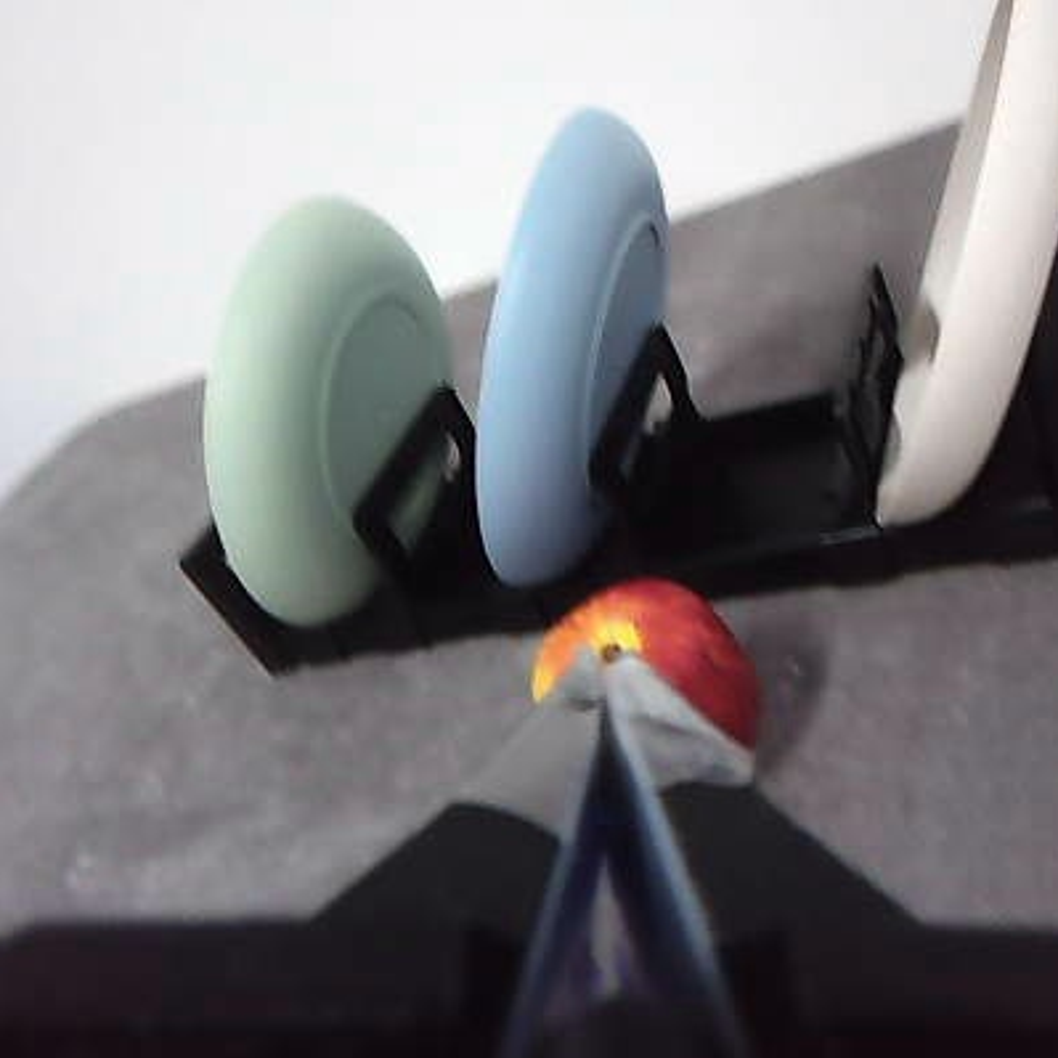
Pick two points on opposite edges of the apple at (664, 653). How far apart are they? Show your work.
Physical size ~ 6.8 cm
Edges: (552, 628), (754, 674)
Size in the image = sqrt((754 - 552)**2 + (674 - 628)**2) = 207 px
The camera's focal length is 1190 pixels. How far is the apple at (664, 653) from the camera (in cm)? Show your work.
Depth = focal length * physical size / size in the image = 1190 * 6.8 / 207 = 39.1 cm
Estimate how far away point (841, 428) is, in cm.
52.3
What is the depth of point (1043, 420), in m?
0.385
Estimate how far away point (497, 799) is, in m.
0.097
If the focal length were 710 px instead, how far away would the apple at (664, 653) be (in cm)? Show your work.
Depth = focal length * physical size / size in the image = 710 * 6.8 / 207 = 23.3 cm
